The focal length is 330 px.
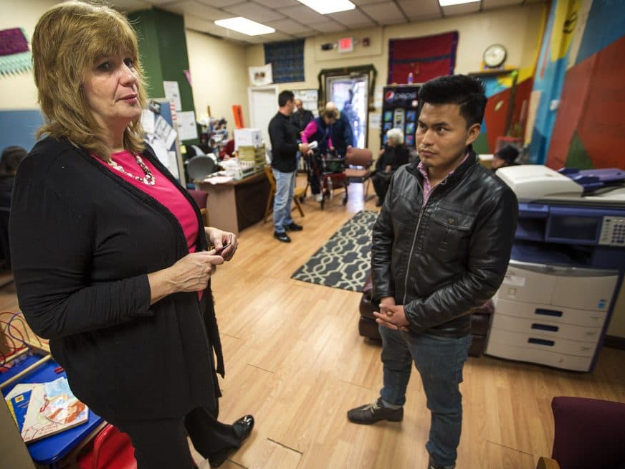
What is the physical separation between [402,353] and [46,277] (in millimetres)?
1366

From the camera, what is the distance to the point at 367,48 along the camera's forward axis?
6.75 meters

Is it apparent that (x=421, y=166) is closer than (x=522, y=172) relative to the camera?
Yes

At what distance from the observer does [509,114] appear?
6.04 meters

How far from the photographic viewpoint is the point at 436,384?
132cm

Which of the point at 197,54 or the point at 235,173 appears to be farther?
the point at 197,54

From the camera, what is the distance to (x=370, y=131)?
285 inches

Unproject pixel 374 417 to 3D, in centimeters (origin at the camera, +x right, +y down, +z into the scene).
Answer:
(32, 96, 176)

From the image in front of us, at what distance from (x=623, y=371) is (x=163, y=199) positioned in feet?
9.32

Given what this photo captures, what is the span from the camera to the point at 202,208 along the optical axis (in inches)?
145

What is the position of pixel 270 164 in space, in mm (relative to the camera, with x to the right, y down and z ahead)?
(-590, -970, 4581)

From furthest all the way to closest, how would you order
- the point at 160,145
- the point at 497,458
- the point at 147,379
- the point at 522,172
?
the point at 160,145
the point at 522,172
the point at 497,458
the point at 147,379

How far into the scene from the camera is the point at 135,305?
0.75 m

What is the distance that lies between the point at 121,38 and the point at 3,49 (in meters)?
4.62

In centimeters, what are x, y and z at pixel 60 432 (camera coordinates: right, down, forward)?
(-100, 79, 127)

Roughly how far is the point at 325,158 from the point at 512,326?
415 cm

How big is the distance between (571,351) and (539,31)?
18.4ft

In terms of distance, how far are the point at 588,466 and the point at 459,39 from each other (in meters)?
6.86

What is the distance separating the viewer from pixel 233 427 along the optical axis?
1.63 meters

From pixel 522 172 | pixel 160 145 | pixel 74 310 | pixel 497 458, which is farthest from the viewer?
pixel 160 145

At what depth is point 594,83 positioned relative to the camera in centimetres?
275

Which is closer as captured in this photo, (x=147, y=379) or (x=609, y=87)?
(x=147, y=379)

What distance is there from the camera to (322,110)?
7.13 metres
